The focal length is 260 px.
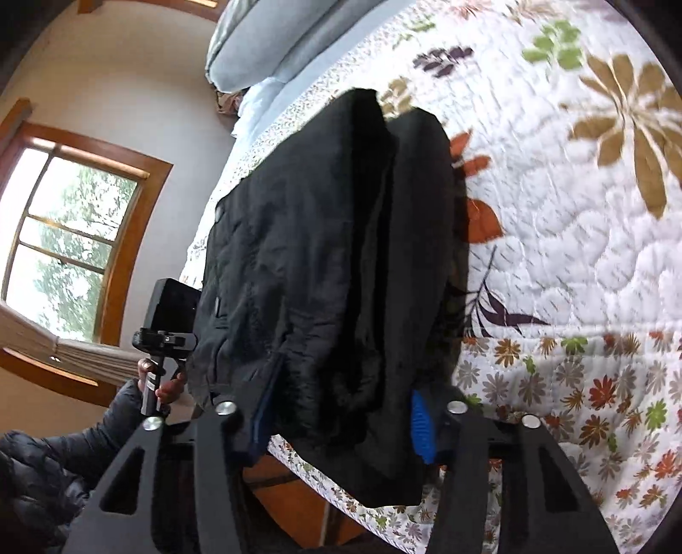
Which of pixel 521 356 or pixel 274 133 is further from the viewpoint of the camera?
pixel 274 133

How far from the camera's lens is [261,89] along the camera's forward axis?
881 mm

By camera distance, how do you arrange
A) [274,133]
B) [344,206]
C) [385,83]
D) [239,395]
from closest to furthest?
[239,395]
[344,206]
[385,83]
[274,133]

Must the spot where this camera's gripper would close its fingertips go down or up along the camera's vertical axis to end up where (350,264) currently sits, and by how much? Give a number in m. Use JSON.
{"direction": "up", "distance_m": 0.047}

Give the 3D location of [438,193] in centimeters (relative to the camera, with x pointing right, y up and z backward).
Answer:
(4.6, 4.6, -11.1)

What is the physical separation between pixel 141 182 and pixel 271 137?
1398 mm

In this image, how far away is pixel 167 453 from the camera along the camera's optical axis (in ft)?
0.178

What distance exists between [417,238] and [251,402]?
9.0 centimetres

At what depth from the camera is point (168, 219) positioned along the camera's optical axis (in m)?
1.437

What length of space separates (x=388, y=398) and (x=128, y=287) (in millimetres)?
1762

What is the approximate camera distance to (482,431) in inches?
2.37

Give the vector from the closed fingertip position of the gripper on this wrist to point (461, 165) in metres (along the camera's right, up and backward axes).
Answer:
(0.076, 0.116, -0.012)

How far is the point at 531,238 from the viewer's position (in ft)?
0.327

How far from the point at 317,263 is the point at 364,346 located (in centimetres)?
3.9

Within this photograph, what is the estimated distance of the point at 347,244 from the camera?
103 mm

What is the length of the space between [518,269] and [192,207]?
1914 millimetres

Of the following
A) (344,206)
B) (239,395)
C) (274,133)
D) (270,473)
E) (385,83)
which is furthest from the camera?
(274,133)

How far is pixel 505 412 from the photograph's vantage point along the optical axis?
9.2 cm

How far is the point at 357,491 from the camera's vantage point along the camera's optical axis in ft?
0.340

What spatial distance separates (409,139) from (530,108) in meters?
0.093

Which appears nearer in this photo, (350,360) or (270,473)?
(350,360)

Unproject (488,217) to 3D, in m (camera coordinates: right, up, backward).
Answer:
(0.080, 0.039, -0.122)

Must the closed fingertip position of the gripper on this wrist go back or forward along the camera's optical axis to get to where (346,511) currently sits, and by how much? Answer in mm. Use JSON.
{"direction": "forward", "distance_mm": 27}

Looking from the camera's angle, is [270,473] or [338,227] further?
[270,473]

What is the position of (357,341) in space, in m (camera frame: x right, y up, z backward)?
(0.007, -0.021, -0.107)

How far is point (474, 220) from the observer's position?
0.421 feet

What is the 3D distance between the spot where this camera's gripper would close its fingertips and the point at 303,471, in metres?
0.166
